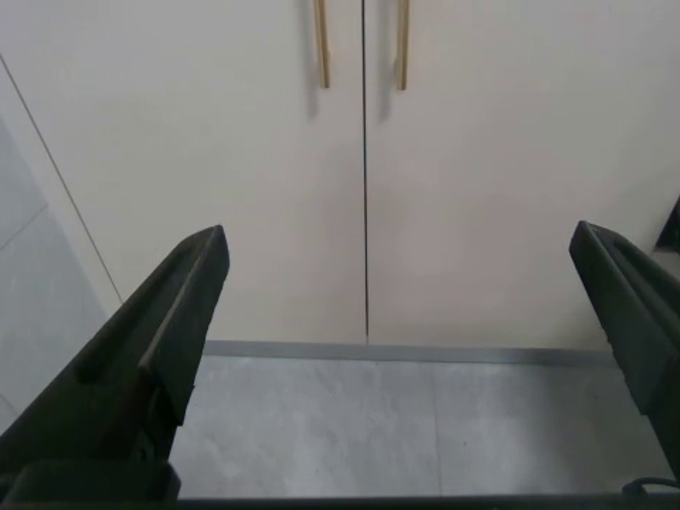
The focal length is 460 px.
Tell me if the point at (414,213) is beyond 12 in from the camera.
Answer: yes
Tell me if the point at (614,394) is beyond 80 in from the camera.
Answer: no
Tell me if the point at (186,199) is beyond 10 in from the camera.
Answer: yes
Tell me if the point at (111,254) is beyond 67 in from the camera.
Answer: no
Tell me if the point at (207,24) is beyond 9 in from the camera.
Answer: yes
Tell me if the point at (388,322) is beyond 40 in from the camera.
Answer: no
